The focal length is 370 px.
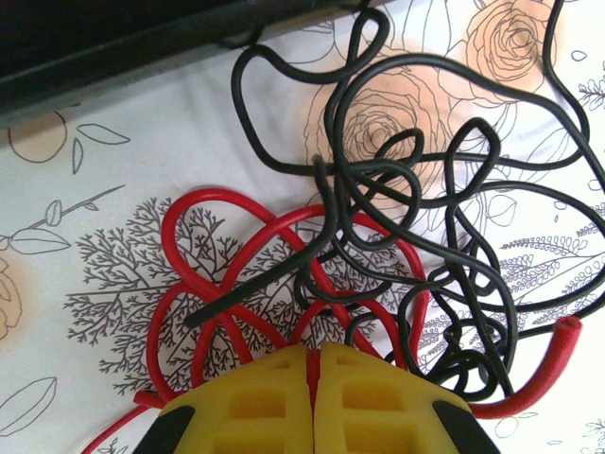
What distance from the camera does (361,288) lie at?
0.100 metres

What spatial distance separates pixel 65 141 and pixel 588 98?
0.134m

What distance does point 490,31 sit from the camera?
0.302 feet

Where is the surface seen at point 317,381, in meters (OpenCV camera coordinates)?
(0.002, 0.030, 0.071)

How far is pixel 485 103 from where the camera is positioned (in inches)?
3.77

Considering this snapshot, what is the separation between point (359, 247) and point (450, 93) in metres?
0.047

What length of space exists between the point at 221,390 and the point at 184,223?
39mm

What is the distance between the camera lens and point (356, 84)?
77 millimetres

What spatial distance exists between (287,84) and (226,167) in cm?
2.4

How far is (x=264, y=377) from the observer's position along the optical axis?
7.3cm

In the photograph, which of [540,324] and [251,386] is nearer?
[251,386]

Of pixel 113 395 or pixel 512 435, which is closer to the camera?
pixel 113 395

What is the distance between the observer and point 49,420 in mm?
92

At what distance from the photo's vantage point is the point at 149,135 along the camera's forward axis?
8.3cm

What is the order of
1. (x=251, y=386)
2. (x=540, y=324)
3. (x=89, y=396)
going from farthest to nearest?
(x=540, y=324) > (x=89, y=396) > (x=251, y=386)

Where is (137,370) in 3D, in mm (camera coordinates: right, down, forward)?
(-43, 36, 93)

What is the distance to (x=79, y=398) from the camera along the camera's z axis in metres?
0.092

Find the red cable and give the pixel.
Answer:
(203,203)
